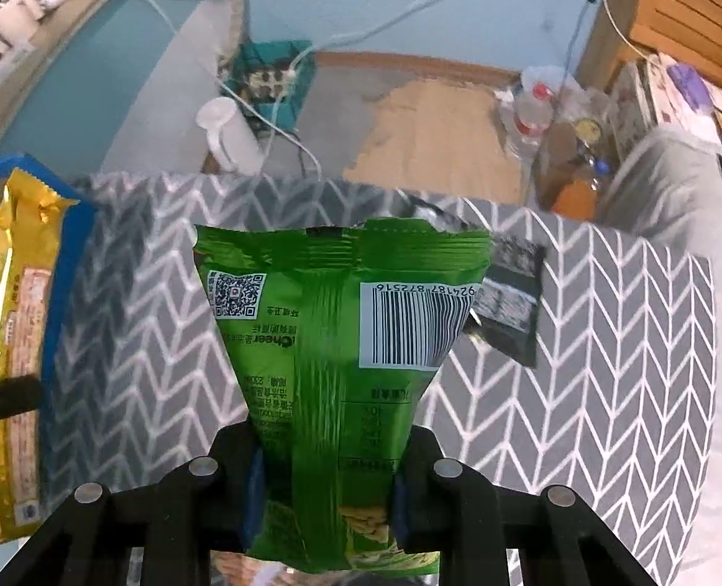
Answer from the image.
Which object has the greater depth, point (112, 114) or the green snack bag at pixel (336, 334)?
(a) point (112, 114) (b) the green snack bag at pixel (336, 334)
(a)
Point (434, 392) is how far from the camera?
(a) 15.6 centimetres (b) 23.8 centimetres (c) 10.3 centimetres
(b)
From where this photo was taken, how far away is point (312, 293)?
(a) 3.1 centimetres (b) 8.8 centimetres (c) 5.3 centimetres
(b)
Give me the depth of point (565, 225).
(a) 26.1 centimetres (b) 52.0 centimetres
(a)
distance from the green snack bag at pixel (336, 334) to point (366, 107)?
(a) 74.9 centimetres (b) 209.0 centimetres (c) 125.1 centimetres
(c)
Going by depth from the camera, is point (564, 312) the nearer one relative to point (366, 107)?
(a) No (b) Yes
(b)
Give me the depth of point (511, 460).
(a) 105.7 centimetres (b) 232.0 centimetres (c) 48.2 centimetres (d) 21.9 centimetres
(d)
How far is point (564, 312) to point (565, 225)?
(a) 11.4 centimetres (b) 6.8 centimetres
(b)
